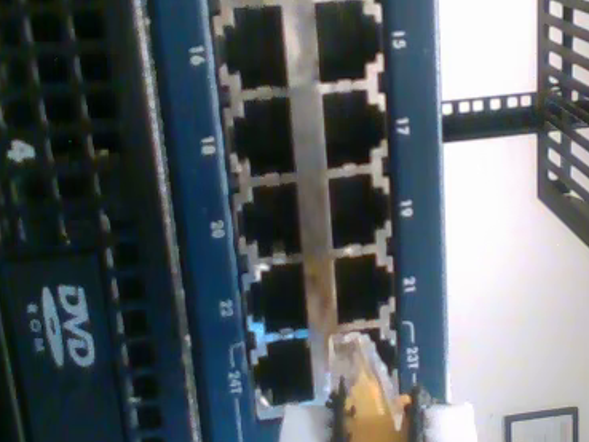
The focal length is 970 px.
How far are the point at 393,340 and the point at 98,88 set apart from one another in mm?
66

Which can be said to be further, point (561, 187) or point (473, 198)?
point (473, 198)

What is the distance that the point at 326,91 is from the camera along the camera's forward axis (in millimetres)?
151

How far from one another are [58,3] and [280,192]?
1.74 inches

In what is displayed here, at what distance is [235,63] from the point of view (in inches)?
5.85

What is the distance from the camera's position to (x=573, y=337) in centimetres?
357.1

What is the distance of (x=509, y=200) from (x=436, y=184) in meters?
3.273

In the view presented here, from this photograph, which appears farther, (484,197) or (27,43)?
(484,197)

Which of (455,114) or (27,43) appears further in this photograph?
(455,114)

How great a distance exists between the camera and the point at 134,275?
148mm

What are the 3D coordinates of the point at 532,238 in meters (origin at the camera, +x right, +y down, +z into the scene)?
(0.847, 0.063, 3.411)

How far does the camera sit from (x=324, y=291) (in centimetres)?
16.3

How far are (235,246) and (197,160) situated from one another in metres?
0.016

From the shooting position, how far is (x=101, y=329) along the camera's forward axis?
150 millimetres

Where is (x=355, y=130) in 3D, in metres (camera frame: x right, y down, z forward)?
(0.010, -0.014, 0.154)

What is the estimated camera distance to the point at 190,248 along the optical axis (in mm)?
156

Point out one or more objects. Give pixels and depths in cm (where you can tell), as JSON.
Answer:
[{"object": "DVD drive", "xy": [64, 332], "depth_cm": 14.9}, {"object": "small clear plug", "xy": [353, 363]}, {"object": "blue network switch", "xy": [168, 31], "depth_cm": 14.5}, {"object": "port block", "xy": [299, 141], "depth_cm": 15.3}]

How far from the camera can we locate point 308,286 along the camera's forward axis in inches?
6.39
